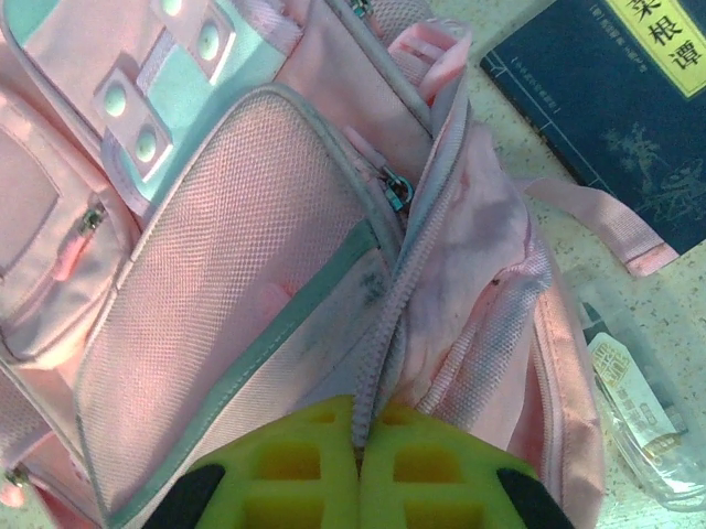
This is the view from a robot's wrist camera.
[request] Estimate depth: the spot at pixel <577, 238>. (Unit: cm) Tell me briefly.
[reply] The spot at pixel <577, 238> appears at a camera distance of 28.3 centimetres.
[request] In the actual world, the spot at pixel <577, 238> is how far from the spot at pixel <611, 270> (cm)? Tell me briefly.
[reply] Between the spot at pixel <577, 238> and the spot at pixel <611, 270>, the distance is 2.9 centimetres.
[request] Distance of the spot at pixel <611, 270> from the lens (cm)? Tell me briefly.
[reply] The spot at pixel <611, 270> appears at a camera distance of 27.7 centimetres.
